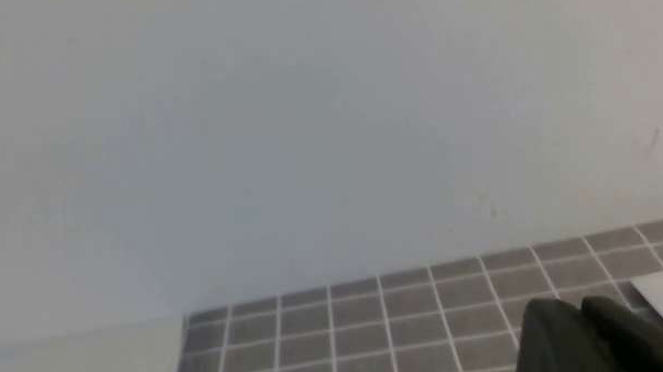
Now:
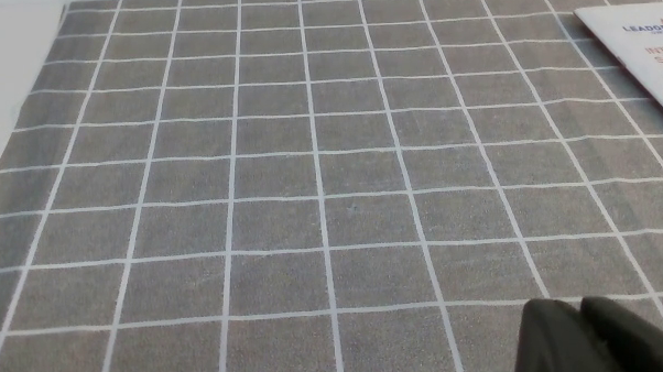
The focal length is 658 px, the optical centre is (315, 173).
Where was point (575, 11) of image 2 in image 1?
[632, 280]
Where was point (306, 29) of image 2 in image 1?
[391, 322]
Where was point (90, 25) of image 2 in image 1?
[208, 337]
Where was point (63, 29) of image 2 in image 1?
[186, 346]
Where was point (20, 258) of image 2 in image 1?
out of view
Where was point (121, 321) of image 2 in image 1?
out of view
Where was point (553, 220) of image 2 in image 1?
out of view
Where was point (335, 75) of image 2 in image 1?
out of view
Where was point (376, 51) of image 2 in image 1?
[456, 343]
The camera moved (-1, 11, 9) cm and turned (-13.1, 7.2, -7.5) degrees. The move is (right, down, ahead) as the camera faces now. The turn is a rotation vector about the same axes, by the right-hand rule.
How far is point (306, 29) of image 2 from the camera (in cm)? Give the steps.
In image 1: (391, 322)
Lens distortion: small
With the camera's turn undone = (391, 322) rotated by (13.1, -7.2, 7.5) degrees = (297, 172)
Disparity in y = 172 - 29 = 143 px
Pixels from centre = 172 - 173 = -1 px
Depth = (focal length * move down - pixels from centre * move ahead) / disparity = (658 * 11 - (-1) * 9) / 143 = (7238 - (-9)) / 143 = 7247 / 143 = 50.7 cm
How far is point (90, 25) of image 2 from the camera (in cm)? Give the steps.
In image 1: (208, 337)
Lens distortion: small
With the camera's turn undone = (208, 337) rotated by (13.1, -7.2, 7.5) degrees = (114, 165)
Disparity in y = 165 - 25 = 140 px
Pixels from centre = 165 - 173 = -8 px
Depth = (focal length * move down - pixels from centre * move ahead) / disparity = (658 * 11 - (-8) * 9) / 140 = (7238 - (-72)) / 140 = 7310 / 140 = 52.2 cm
